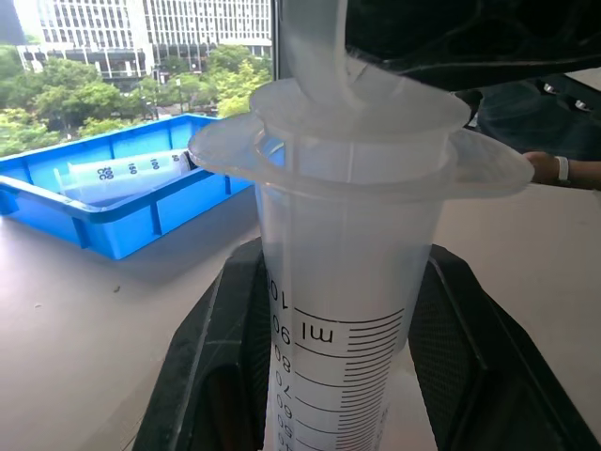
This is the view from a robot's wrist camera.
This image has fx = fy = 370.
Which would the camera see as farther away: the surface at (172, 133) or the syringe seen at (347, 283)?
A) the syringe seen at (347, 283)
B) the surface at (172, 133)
B)
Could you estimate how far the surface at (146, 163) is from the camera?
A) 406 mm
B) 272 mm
A)
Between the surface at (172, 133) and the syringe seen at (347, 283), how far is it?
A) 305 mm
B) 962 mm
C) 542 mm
C)
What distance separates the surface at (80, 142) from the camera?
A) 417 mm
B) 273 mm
A)
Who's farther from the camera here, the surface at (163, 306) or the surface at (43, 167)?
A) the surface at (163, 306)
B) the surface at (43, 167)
B)
